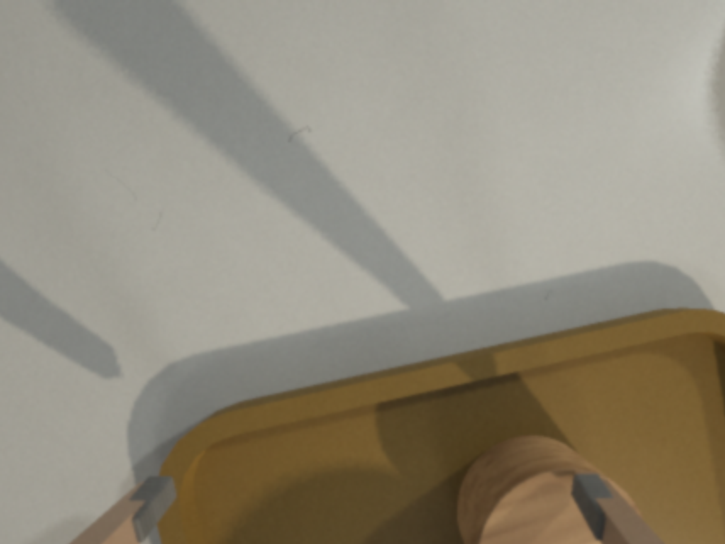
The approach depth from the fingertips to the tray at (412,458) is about 2.4 centimeters.
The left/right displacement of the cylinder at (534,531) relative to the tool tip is 4.6 centimeters right.
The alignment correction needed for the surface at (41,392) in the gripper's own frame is 11.0 centimeters left and 1.4 centimeters up.
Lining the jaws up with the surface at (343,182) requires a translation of 1.2 centimeters left and 8.1 centimeters up.
